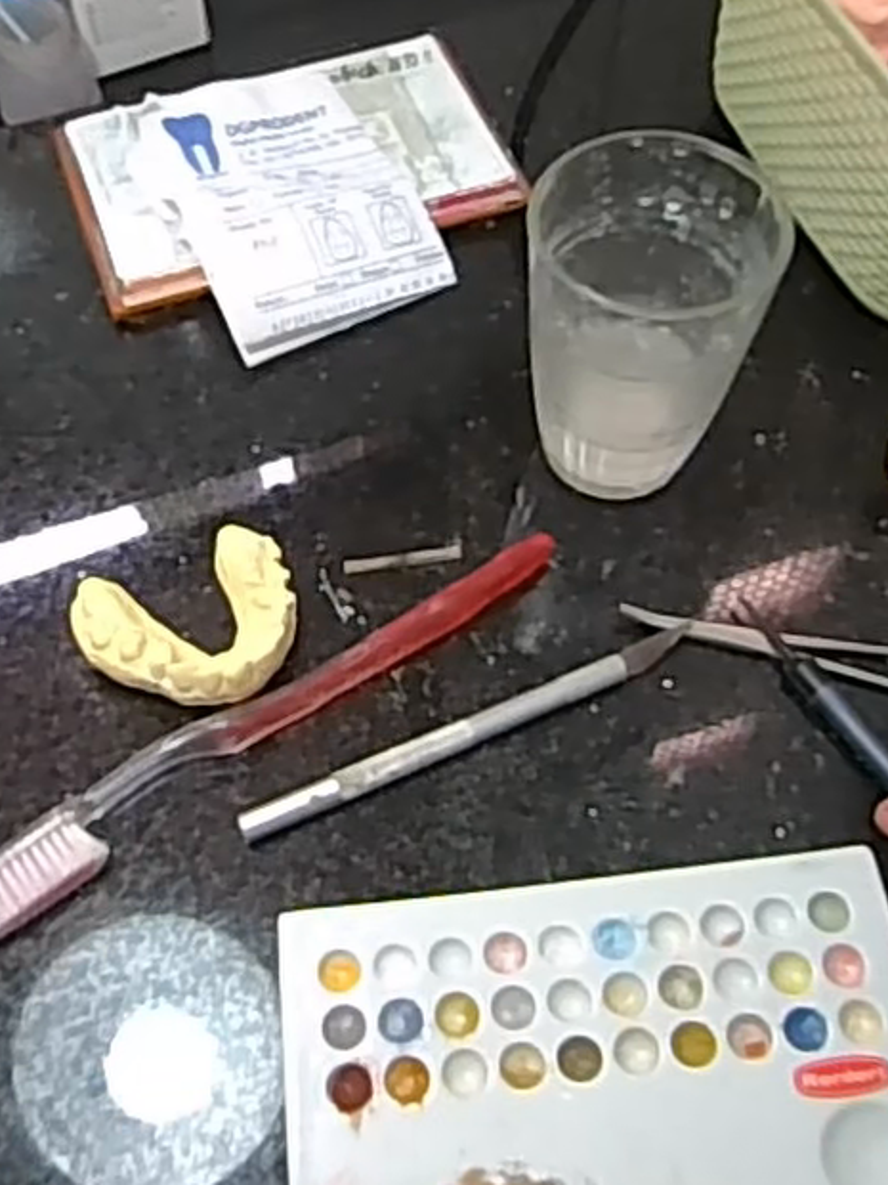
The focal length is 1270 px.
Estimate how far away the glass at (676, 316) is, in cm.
37.0
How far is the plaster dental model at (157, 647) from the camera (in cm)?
36.3
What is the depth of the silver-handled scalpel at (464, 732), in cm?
35.3
